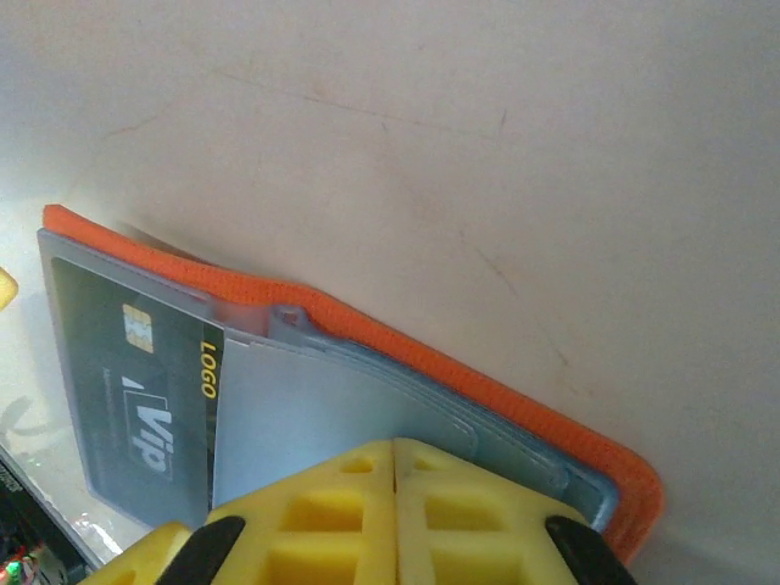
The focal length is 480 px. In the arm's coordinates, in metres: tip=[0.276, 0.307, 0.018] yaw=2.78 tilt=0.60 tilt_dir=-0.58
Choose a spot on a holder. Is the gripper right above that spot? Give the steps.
Holder: at (485, 382)
Where the gripper would land: (411, 447)
Error right in the image ≈ 0.015 m
Error up in the image ≈ 0.022 m
Image right, in the arm's axes = (cos(yaw), sin(yaw)) = (cos(2.78), sin(2.78)) = (-0.935, 0.354)
Image up, in the arm's axes = (-sin(yaw), cos(yaw)) = (-0.354, -0.935)
Move = error right × image right + error up × image up = 0.015 × (-0.935, 0.354) + 0.022 × (-0.354, -0.935) = (-0.022, -0.015) m
New position = tip + move = (0.276, 0.307) + (-0.022, -0.015) = (0.254, 0.292) m
Distance to move = √((-0.022)² + (-0.015)²) = 0.027 m
Lined up (within 0.02 m)? 0.027 ≥ 0.02, so no
